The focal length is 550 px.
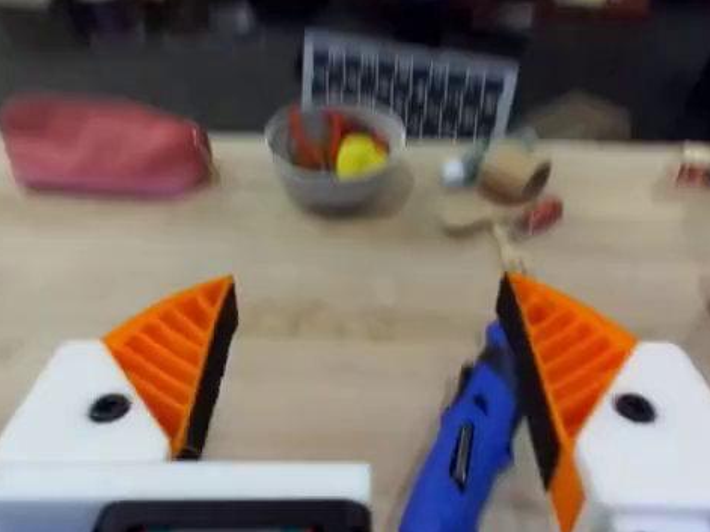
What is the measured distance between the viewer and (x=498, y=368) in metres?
0.424

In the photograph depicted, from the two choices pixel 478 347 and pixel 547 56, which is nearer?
pixel 478 347

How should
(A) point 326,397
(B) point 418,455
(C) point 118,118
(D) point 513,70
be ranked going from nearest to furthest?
(B) point 418,455 → (A) point 326,397 → (C) point 118,118 → (D) point 513,70

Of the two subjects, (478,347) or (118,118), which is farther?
(118,118)

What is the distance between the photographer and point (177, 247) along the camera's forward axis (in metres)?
0.574

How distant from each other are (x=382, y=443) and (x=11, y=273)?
0.407 m

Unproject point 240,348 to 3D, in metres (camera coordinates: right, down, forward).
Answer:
(-0.100, 0.073, 0.485)

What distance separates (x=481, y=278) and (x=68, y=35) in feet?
10.507

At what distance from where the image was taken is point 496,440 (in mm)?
384

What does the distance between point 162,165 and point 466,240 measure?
1.115 ft

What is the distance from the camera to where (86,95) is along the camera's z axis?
2636mm

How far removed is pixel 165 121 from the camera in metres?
0.602

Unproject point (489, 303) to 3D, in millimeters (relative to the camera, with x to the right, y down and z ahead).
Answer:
(125, 35, 514)

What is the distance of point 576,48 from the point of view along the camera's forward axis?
1995 millimetres

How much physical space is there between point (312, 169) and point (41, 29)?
3.106m

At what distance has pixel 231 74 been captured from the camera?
2.744 meters

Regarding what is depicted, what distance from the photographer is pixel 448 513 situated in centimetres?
34.7

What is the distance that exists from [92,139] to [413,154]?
0.369 m

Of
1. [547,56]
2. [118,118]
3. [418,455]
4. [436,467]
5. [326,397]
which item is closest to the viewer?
[436,467]

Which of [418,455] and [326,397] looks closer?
[418,455]

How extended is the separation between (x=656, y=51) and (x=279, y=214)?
222.3 cm

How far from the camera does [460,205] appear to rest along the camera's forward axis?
0.612 metres

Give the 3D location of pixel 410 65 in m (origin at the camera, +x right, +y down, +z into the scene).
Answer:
(0.155, -0.558, 1.522)
